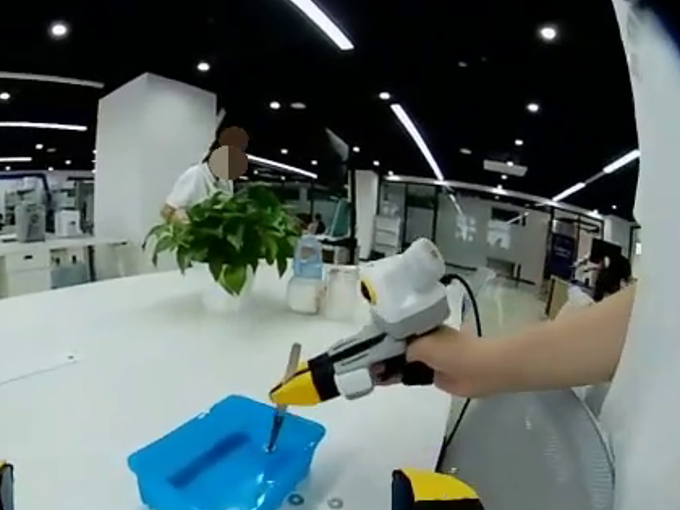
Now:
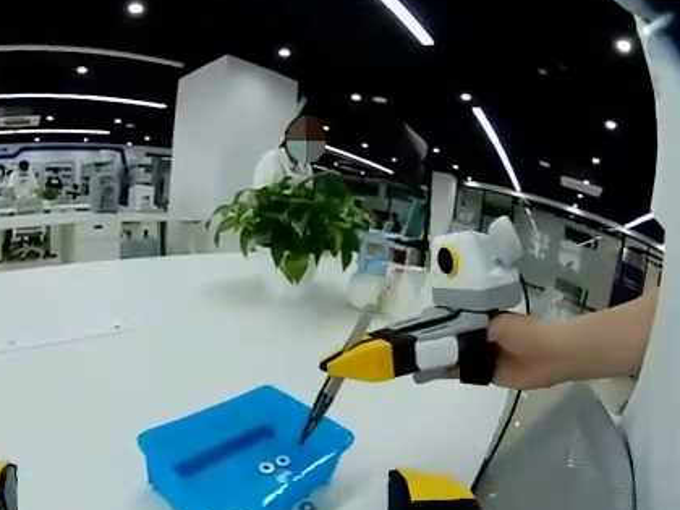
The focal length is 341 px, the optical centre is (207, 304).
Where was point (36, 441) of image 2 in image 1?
[21, 480]
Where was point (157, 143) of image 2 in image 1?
[79, 166]
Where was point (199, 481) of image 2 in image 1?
[195, 489]
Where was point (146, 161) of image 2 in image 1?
[68, 185]
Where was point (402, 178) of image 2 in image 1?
[323, 180]
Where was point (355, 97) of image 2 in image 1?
[274, 105]
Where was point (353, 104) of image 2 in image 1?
[273, 112]
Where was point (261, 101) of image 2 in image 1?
[181, 116]
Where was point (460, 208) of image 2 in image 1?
[383, 202]
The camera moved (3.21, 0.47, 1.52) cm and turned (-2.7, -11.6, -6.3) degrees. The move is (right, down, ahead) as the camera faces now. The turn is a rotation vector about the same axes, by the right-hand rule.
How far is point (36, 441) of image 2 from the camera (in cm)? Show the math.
Same point in image 1: (21, 480)
Lens distortion: too large to triangulate
Estimated depth ≈ 31.3 cm
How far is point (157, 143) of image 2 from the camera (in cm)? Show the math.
Same point in image 1: (79, 166)
Lens distortion: too large to triangulate
Estimated depth ≈ 576.5 cm
